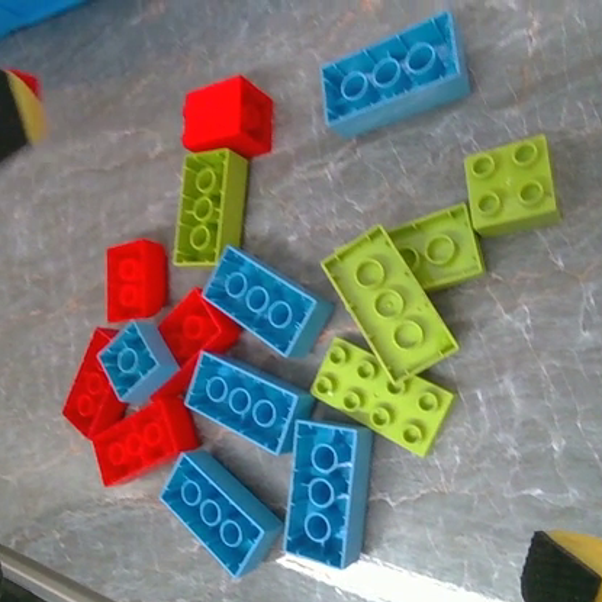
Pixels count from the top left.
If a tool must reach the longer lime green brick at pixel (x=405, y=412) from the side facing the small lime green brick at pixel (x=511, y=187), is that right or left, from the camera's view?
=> right
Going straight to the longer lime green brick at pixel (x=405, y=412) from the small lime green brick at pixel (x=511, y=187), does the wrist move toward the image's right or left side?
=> left
